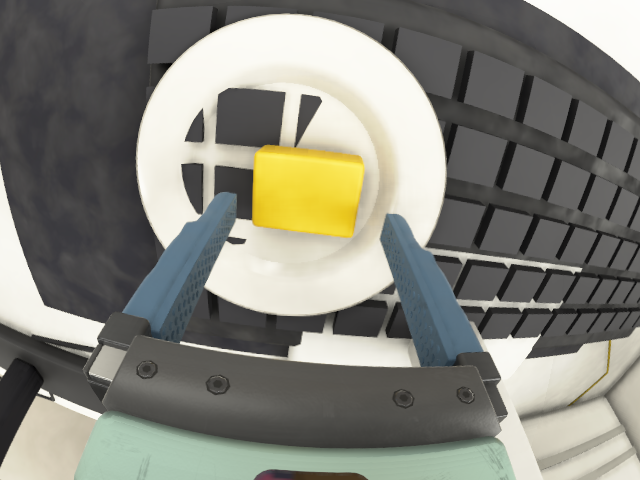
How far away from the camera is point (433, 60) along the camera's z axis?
0.152 meters

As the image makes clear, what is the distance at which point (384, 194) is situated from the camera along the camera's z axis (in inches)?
7.34

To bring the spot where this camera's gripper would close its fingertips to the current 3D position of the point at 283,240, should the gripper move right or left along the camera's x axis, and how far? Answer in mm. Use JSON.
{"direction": "left", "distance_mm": 19}

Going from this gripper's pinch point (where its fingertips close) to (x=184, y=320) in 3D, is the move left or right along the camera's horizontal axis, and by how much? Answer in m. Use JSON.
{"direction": "left", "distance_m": 0.040}

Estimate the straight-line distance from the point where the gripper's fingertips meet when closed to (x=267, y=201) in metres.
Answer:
0.026

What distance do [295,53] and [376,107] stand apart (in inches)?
2.11

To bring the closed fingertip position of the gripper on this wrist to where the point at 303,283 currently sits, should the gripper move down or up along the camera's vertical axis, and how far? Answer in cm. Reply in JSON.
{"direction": "down", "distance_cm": 4.3}

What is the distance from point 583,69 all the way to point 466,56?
137 millimetres

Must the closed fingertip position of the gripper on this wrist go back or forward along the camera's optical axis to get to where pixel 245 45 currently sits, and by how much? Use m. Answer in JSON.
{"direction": "back", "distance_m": 0.023}

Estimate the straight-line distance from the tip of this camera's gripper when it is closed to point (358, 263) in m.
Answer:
0.056

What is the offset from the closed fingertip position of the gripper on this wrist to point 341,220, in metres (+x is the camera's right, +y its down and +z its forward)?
(0.017, 0.002, 0.005)

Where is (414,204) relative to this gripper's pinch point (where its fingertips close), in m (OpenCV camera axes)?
(0.063, -0.009, 0.014)

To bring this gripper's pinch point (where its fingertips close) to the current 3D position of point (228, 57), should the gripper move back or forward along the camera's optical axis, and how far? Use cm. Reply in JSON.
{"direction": "back", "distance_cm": 1.9}

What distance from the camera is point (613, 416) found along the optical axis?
1.363 feet

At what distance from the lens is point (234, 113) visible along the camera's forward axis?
16.8 centimetres

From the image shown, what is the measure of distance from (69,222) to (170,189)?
15.7 cm

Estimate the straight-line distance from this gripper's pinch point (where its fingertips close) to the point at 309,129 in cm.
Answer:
5.2

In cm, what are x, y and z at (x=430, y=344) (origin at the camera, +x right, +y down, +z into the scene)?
(3.6, 3.4, 9.2)

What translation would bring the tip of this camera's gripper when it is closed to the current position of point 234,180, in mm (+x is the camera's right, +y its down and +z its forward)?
(-49, -25, 22)

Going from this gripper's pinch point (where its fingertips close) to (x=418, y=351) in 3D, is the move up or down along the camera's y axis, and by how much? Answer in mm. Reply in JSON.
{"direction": "down", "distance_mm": 52}
